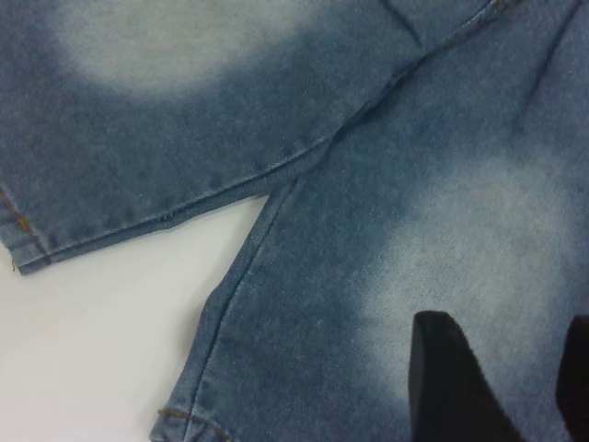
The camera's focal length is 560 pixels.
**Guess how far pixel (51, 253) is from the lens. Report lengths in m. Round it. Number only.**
0.30

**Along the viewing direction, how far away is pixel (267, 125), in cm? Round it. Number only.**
32

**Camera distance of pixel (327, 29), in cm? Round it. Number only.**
32

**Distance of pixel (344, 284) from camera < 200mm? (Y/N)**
N

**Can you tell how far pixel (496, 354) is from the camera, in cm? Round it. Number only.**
31

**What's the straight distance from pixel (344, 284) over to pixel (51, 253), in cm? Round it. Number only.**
16

